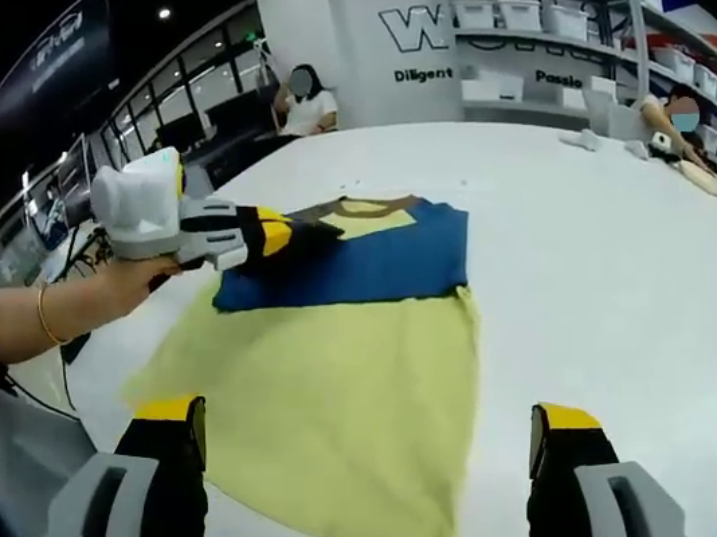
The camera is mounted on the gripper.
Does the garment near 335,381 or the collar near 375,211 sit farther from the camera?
The collar
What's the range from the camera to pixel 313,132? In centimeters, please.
~197 centimeters
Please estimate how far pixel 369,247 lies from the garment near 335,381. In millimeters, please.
~182 millimeters
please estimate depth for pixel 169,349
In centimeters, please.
~29 centimeters
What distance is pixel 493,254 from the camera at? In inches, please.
~12 inches
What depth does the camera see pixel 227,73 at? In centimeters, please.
~285 centimeters
